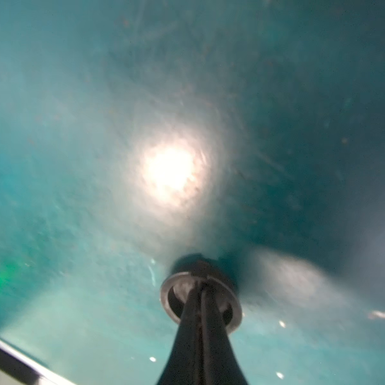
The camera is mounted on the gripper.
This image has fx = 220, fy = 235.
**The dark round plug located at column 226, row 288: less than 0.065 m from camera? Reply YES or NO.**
NO.

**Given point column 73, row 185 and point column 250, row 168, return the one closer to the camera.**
Between point column 73, row 185 and point column 250, row 168, the lens is nearest to point column 250, row 168.

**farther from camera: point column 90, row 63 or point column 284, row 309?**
Between point column 284, row 309 and point column 90, row 63, the one that lies farther from the camera is point column 284, row 309.

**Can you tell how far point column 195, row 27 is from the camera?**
Measured from the camera, point column 195, row 27 is 0.060 m away.

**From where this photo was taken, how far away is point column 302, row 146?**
Point column 302, row 146 lies at roughly 0.065 m from the camera.

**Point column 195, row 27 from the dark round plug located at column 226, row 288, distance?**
Point column 195, row 27 and the dark round plug located at column 226, row 288 are 0.086 m apart.

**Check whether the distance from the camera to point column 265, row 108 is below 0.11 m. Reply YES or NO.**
YES.

